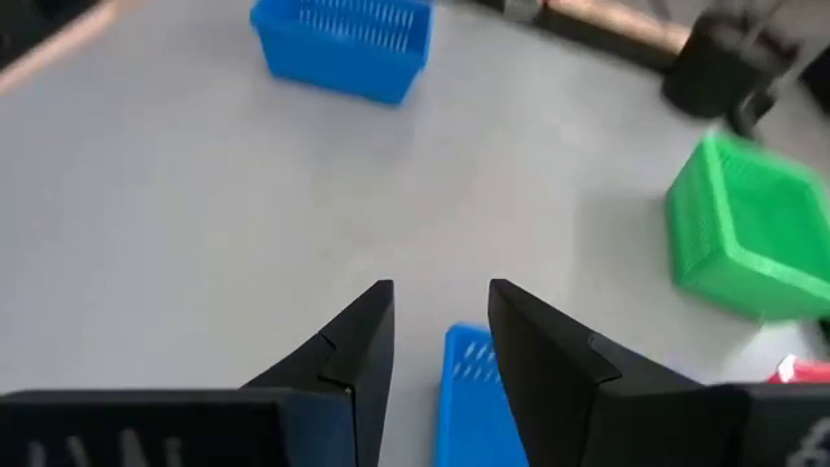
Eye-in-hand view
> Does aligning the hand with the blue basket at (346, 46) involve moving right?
No.
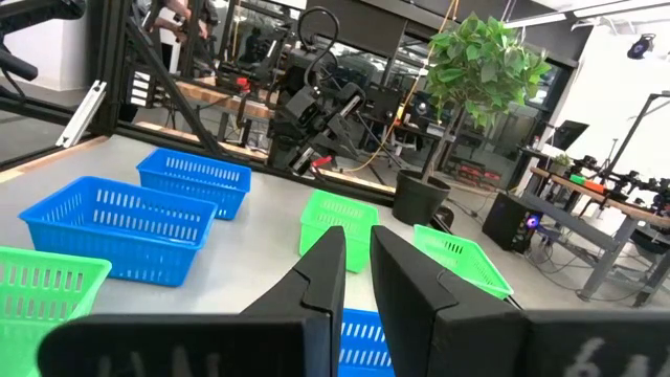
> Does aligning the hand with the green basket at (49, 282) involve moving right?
No.
